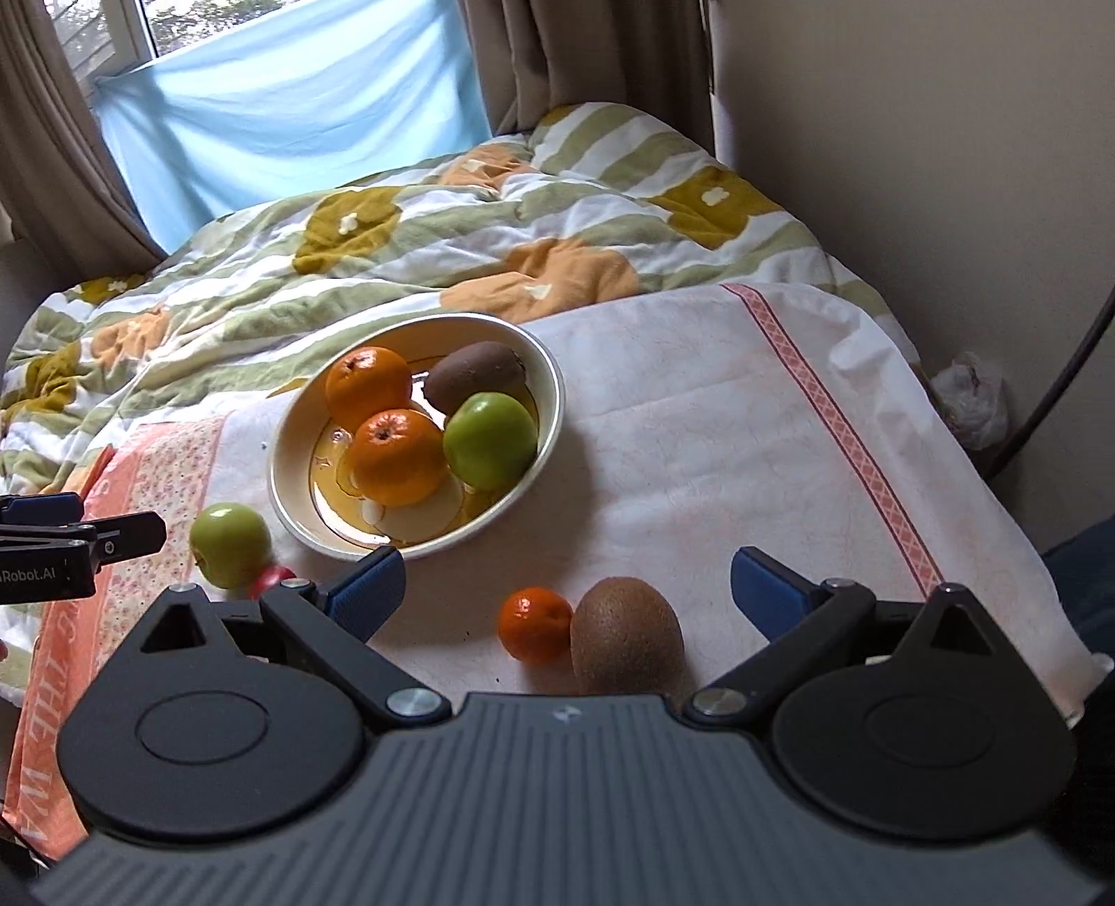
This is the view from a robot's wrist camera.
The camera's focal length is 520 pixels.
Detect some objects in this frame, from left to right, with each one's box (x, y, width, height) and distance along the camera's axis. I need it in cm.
- blue cloth: [93, 0, 398, 251]; 110.9 cm
- green apple: [190, 502, 82, 88]; 25.5 cm
- red radish: [248, 564, 49, 36]; 26.0 cm
- white metal bowl: [268, 313, 297, 248]; 37.4 cm
- orange fruit: [325, 346, 87, 87]; 30.9 cm
- orange fruit: [342, 408, 106, 99]; 27.2 cm
- brown kiwi: [423, 341, 102, 76]; 31.5 cm
- green apple: [443, 392, 94, 99]; 26.9 cm
- brown curtain: [460, 0, 254, 151]; 95.7 cm
- orange fruit: [498, 587, 75, 79]; 22.1 cm
- brown kiwi: [571, 577, 115, 122]; 20.4 cm
- clear plastic bag: [930, 352, 78, 98]; 61.1 cm

